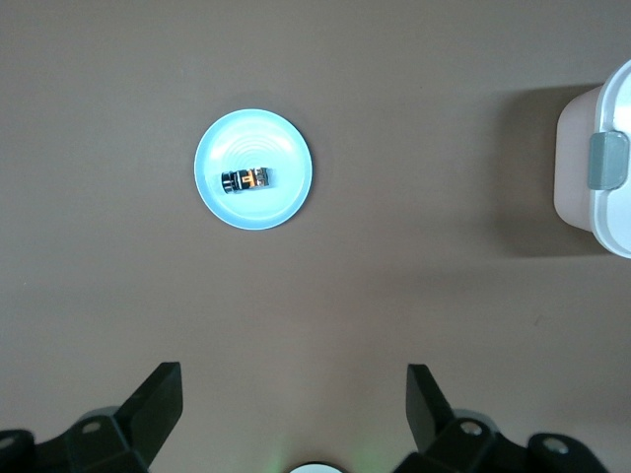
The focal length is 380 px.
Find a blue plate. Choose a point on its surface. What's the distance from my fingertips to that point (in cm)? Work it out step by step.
Where the fingertips would meet: pixel (294, 385), depth ≈ 16.4 cm
Blue plate: pixel (246, 138), depth ≈ 59.3 cm
Ahead = object depth - fingertip depth = 59.3 - 16.4 = 42.9 cm
Right of the fingertips ≈ -10.1 cm
Down from the fingertips ≈ -22.1 cm
Straight-line distance = √(ahead² + right² + down²) = √(42.9² + (-10.1)² + (-22.1)²) = 49.3 cm
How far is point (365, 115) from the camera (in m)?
0.583
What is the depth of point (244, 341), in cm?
66.0
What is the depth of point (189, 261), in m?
0.641
